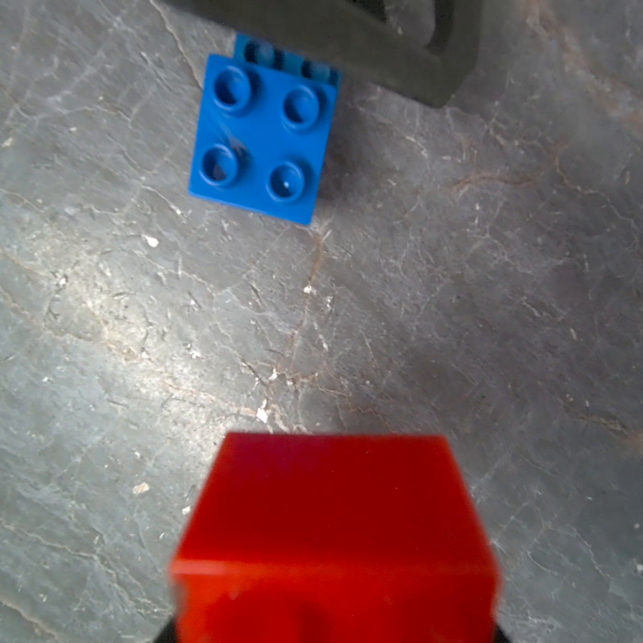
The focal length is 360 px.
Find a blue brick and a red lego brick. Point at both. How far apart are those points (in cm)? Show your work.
Blue brick: at (267, 110), depth ≈ 8.6 cm
Red lego brick: at (277, 534), depth ≈ 6.2 cm
Gap across the image ≈ 8.1 cm
Depth gap = 8.6 - 6.2 = 2.4 cm
Total distance = sqrt(gap across the image^2 + depth gap^2) = sqrt(8.1^2 + 2.4^2) = 8.4 cm
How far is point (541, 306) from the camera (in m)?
0.137
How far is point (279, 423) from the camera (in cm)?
13.9
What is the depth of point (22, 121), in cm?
12.0
